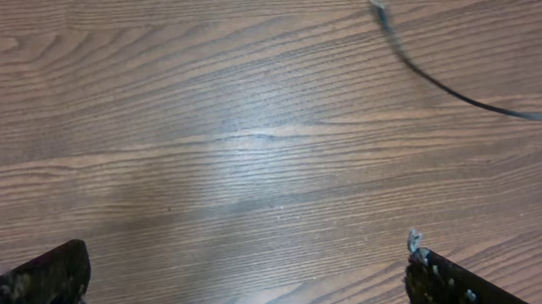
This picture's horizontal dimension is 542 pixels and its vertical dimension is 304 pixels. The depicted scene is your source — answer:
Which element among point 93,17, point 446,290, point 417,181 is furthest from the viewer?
point 417,181

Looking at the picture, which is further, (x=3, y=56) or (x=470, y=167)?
(x=470, y=167)

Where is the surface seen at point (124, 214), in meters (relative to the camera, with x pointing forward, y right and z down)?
(0.306, -0.141, 0.061)

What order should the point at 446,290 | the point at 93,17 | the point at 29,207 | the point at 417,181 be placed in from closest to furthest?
the point at 446,290
the point at 29,207
the point at 93,17
the point at 417,181

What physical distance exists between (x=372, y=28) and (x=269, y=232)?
0.840 ft

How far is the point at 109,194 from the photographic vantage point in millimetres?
304

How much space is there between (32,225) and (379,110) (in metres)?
0.370

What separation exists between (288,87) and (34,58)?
0.254m

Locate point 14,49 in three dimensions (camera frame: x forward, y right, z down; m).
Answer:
(0.296, -0.248, -0.100)

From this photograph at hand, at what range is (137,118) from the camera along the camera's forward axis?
0.314m

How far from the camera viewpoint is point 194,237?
31.7 centimetres

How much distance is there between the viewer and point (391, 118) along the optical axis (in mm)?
369

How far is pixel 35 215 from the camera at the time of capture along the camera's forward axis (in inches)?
11.41

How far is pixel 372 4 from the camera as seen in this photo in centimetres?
37.5

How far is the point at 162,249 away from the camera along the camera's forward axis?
0.311 metres

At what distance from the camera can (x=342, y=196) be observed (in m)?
0.351

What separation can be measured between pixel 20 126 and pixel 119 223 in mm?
132

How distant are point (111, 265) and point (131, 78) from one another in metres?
0.183

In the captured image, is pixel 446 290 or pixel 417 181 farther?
pixel 417 181

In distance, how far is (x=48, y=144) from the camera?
0.296m

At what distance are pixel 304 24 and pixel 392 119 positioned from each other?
144 millimetres

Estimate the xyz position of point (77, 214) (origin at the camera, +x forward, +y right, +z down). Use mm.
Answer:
(297, -183, 60)

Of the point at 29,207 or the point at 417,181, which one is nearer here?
the point at 29,207
